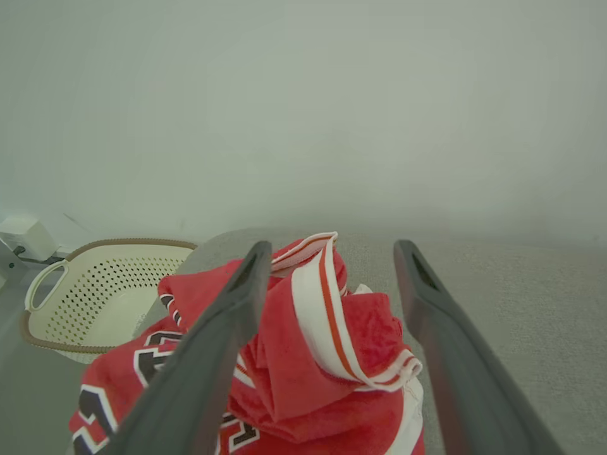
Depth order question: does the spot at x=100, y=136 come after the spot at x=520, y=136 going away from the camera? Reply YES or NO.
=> YES
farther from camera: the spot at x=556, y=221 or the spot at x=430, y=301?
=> Probably the spot at x=556, y=221.
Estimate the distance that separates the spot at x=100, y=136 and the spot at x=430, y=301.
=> Best guess: 51.9 cm.
